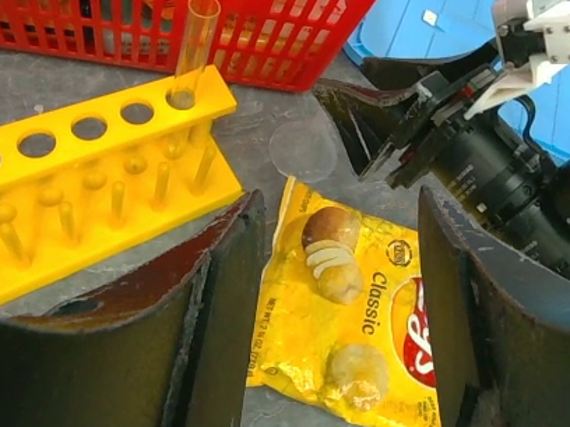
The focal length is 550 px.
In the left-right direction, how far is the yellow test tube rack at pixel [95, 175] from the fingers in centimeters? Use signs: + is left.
19.0
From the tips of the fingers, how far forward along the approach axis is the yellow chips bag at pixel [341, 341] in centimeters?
6.3
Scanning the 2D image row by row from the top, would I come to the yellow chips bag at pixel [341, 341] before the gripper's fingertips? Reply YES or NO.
NO
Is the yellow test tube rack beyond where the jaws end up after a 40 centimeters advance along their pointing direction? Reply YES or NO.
NO
